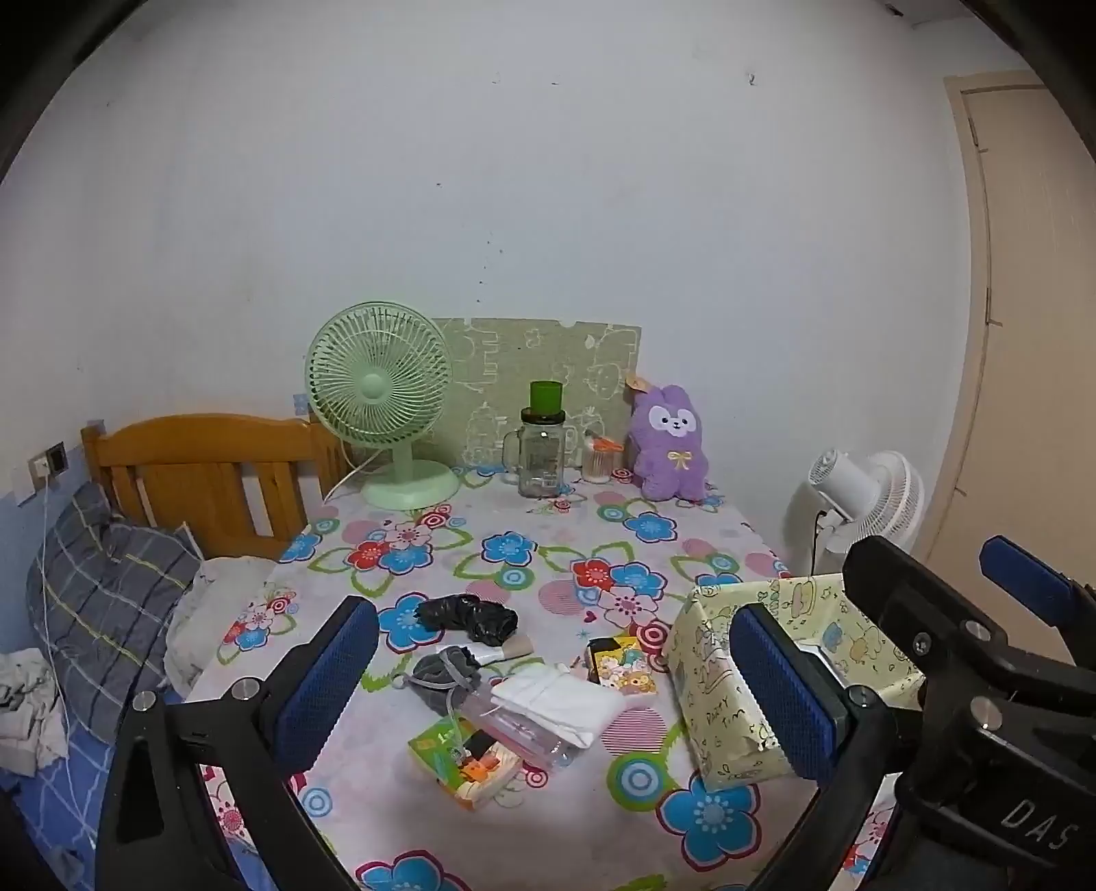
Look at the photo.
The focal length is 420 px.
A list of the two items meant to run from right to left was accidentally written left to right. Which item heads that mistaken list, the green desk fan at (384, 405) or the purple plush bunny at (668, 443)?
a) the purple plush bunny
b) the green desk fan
b)
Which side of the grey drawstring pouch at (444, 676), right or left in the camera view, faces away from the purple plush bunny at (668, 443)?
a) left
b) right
a)
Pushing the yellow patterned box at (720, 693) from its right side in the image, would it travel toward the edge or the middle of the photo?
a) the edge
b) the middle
b)
